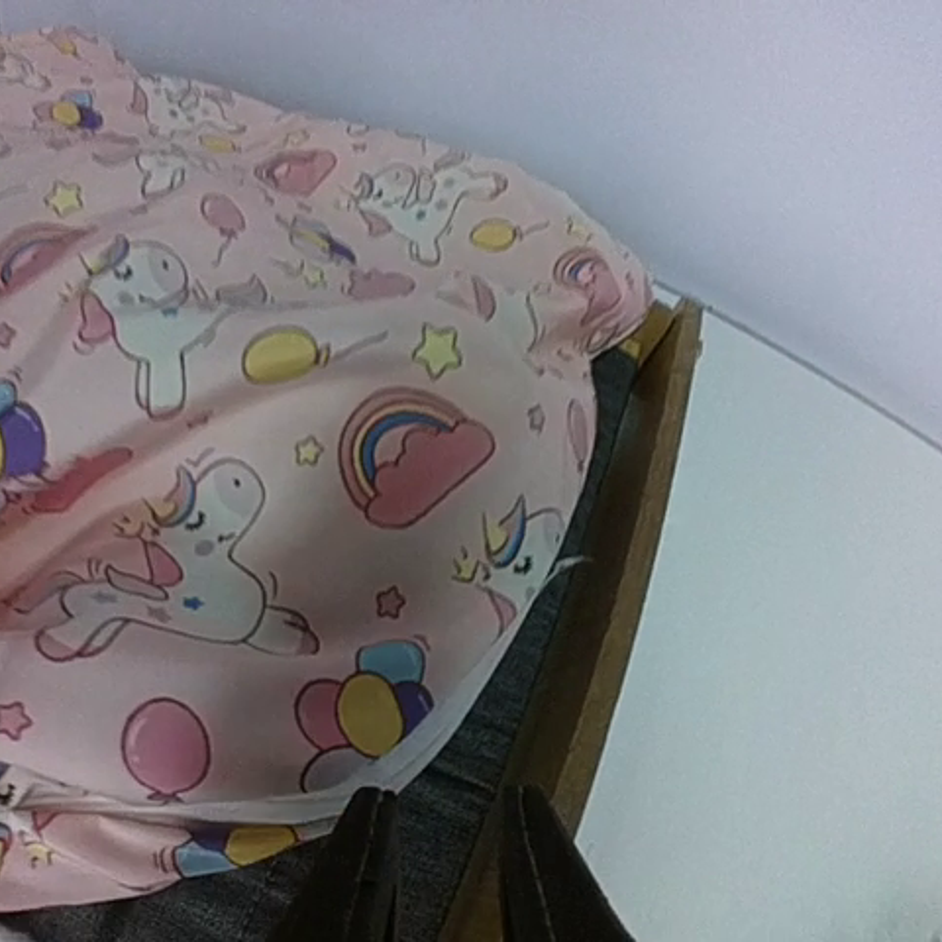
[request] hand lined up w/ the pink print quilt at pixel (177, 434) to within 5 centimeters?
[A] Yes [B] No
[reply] [B]
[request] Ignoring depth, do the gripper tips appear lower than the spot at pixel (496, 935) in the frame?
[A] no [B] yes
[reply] [A]
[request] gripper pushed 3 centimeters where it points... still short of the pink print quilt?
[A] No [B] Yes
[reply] [B]
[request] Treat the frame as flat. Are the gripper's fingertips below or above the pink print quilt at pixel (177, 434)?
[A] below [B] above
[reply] [A]
